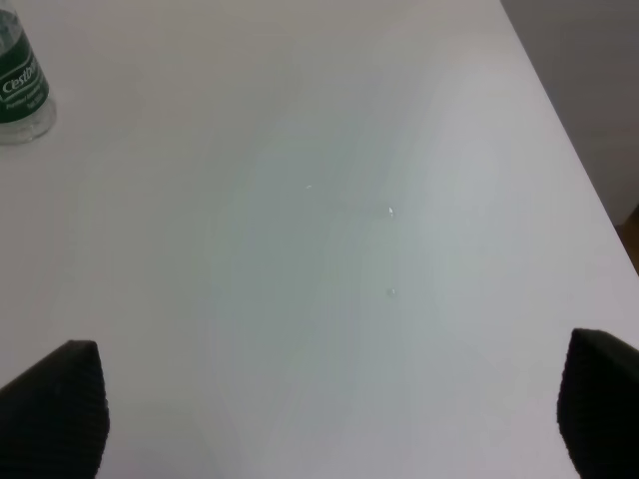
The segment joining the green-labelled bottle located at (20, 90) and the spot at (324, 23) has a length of 257 mm.
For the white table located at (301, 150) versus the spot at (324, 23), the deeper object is the spot at (324, 23).
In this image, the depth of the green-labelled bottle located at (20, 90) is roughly 370 mm.
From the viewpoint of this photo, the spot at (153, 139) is 415 mm away.
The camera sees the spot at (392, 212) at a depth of 401 mm.
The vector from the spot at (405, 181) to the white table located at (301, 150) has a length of 76 mm.
